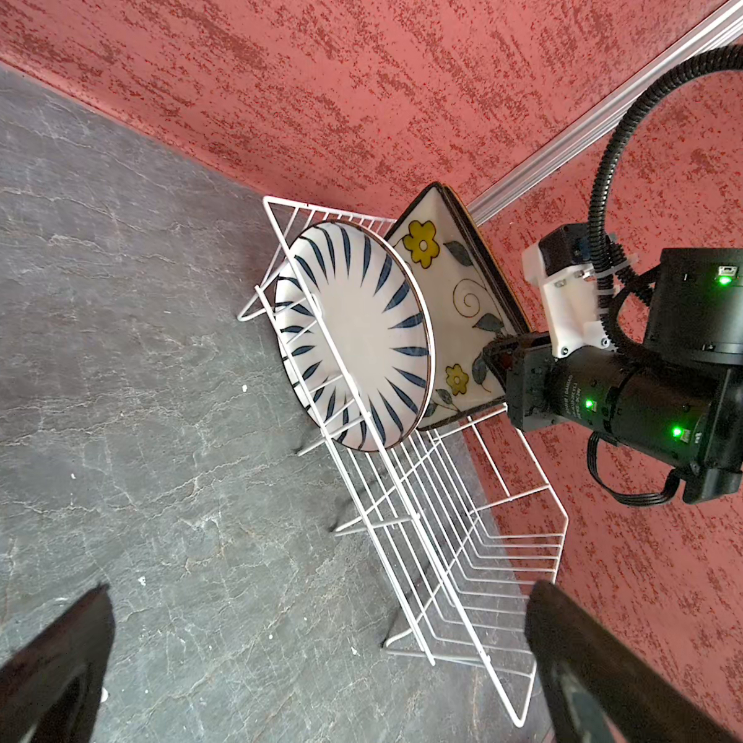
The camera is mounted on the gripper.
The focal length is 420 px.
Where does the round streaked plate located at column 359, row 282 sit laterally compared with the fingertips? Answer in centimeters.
right: 3.8
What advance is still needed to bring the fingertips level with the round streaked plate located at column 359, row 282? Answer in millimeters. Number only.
293
